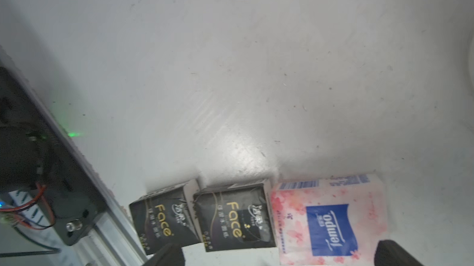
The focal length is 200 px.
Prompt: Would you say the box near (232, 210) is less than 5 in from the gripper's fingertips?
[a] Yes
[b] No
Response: a

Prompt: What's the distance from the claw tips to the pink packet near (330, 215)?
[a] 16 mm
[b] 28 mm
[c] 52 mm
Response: c

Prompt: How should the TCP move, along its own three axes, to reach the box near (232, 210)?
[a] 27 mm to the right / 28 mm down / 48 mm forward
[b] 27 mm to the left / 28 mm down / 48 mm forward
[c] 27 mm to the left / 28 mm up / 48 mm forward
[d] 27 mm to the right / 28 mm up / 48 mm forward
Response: b

